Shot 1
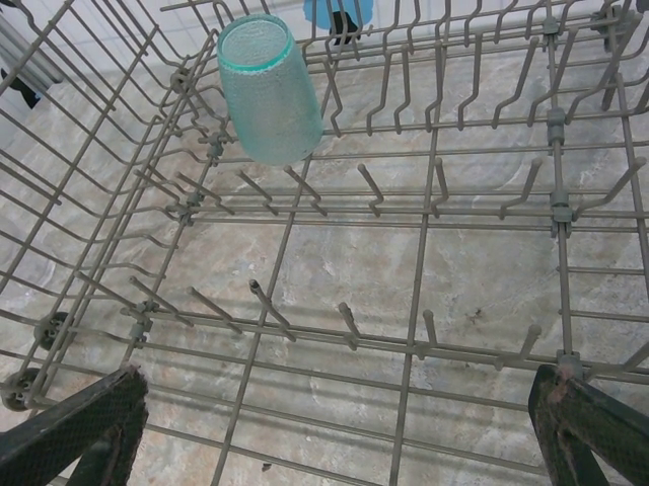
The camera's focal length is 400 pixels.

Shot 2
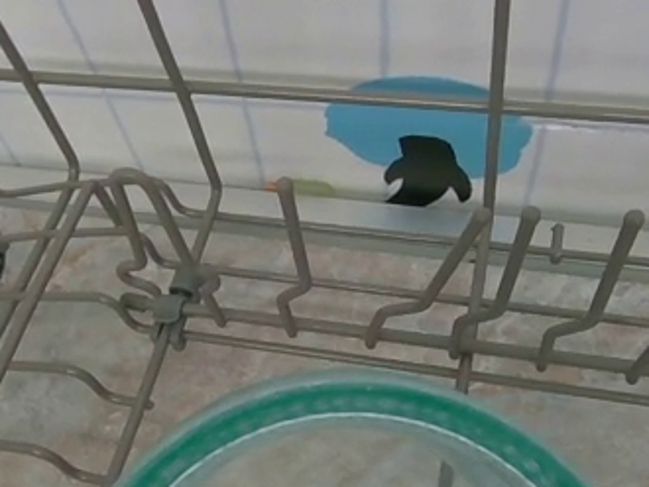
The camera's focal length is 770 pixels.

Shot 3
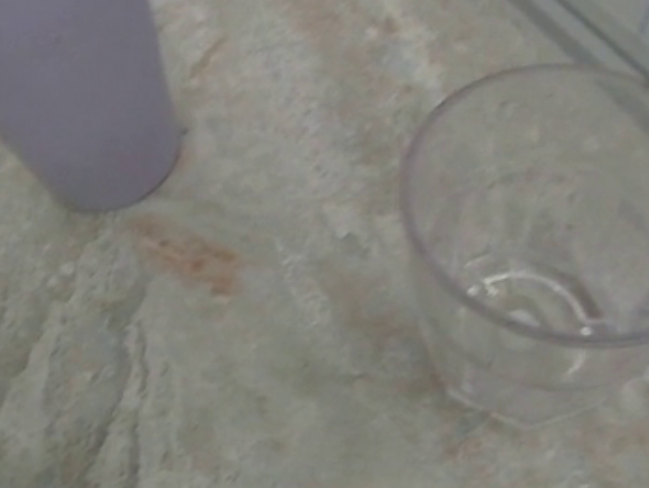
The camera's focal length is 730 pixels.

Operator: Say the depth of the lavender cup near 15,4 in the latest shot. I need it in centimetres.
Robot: 19.4 centimetres.
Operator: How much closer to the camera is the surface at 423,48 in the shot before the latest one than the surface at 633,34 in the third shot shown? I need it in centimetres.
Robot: 7.6 centimetres.
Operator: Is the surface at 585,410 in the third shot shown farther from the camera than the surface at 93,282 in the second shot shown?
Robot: No.
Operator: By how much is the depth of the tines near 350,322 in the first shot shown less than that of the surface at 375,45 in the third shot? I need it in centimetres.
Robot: 5.1 centimetres.
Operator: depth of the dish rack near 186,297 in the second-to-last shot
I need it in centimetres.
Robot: 30.0 centimetres.
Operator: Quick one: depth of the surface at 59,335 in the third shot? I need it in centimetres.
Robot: 27.2 centimetres.
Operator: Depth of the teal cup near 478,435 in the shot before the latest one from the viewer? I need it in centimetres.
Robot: 7.8 centimetres.
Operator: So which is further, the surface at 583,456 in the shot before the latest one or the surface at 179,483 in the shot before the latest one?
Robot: The surface at 583,456 in the shot before the latest one.
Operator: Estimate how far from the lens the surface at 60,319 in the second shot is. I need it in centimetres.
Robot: 34.1 centimetres.
